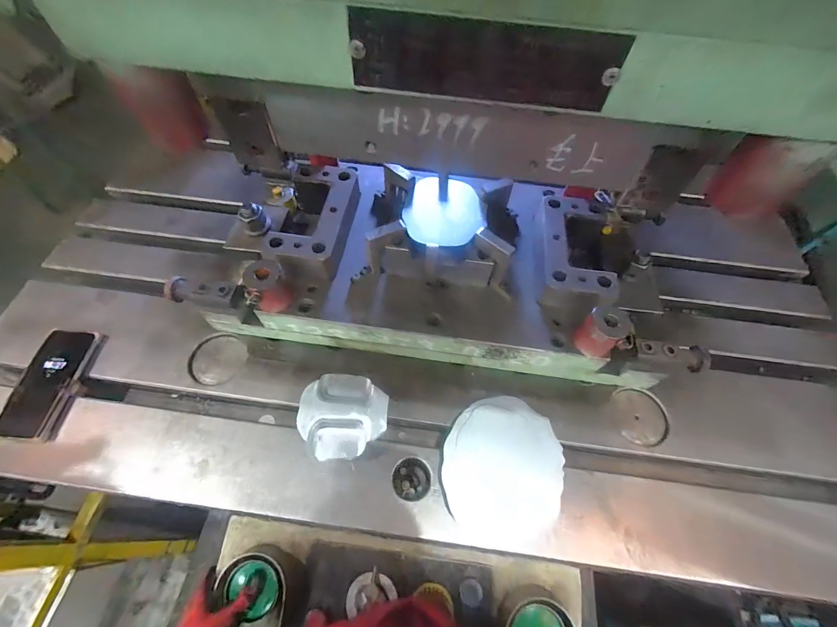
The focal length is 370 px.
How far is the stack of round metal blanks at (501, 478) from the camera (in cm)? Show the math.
Edges: (503, 395), (504, 541)
Real size ~ 19.8 cm
Apparent size = sqrt((504 - 503)**2 + (541 - 395)**2) = 146 px
Depth = focal length * real size / apparent size = 370 * 19.8 / 146 = 50.2 cm
